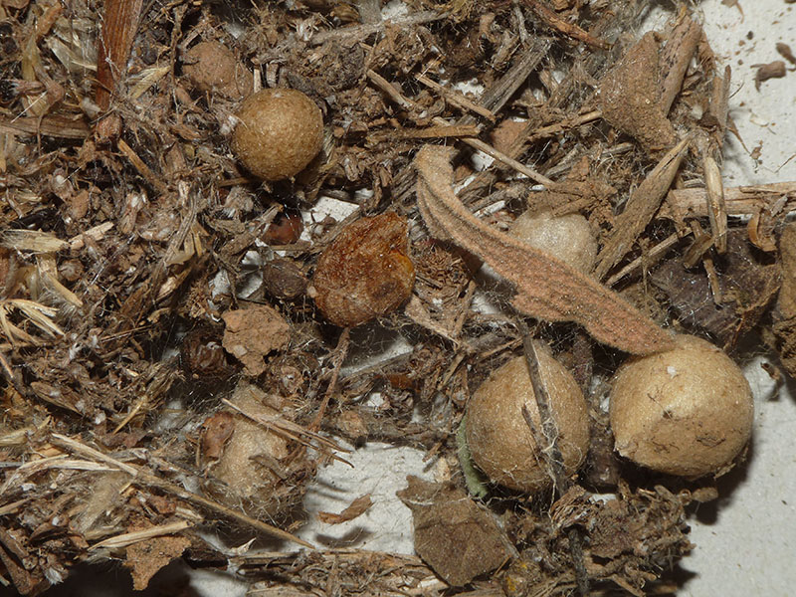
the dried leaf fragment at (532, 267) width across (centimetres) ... 0.4
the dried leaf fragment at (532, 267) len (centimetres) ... 1.9
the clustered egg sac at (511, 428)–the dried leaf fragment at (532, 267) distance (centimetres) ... 1.0
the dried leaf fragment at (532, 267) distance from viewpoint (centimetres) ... 6.2
